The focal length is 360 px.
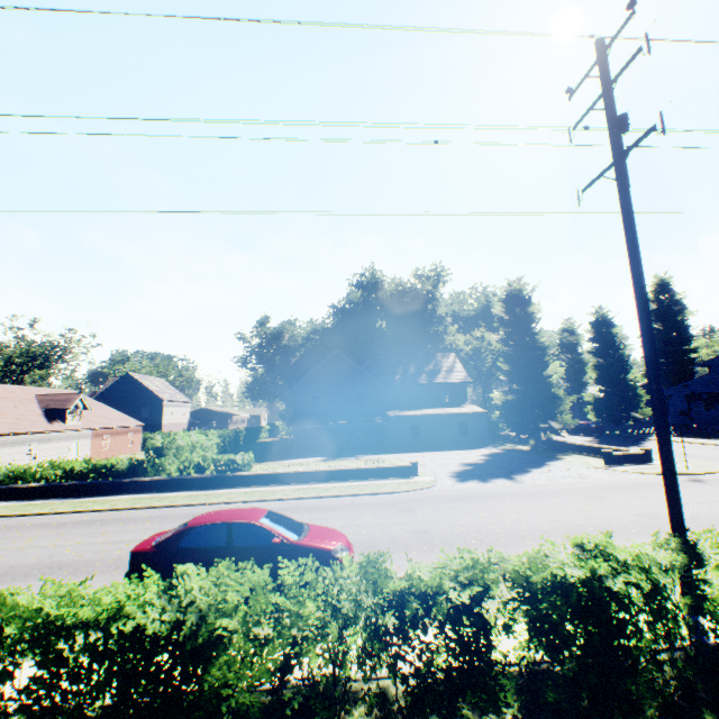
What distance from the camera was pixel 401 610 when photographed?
4.61 meters

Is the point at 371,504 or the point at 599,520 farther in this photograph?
the point at 371,504

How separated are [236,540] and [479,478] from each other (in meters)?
15.2

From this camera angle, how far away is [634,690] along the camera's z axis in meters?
4.59

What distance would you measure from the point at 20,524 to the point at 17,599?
14114 mm

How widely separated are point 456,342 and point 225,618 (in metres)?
48.1

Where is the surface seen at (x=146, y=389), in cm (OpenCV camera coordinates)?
(-3207, 448, 5416)

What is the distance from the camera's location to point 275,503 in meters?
16.3

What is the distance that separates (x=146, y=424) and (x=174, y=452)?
37.5 m

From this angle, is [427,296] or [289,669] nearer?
[289,669]

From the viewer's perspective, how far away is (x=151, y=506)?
1641cm

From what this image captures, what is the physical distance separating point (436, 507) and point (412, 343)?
4011 centimetres

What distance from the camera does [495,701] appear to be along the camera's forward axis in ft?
14.4

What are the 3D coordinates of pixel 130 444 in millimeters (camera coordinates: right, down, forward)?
(-30028, 11141, 47219)

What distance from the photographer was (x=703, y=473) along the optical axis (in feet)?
60.7

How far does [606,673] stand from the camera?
450 centimetres

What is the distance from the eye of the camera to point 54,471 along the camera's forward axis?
2077 cm

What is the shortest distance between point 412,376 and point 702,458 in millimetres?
25550

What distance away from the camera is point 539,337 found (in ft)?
108

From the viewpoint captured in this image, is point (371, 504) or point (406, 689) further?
point (371, 504)

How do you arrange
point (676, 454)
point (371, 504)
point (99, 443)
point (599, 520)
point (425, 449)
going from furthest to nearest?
point (99, 443) → point (425, 449) → point (676, 454) → point (371, 504) → point (599, 520)

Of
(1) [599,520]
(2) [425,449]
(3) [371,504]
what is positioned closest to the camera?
(1) [599,520]

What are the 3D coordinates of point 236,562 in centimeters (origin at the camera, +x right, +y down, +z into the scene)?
(-264, 435, 771)
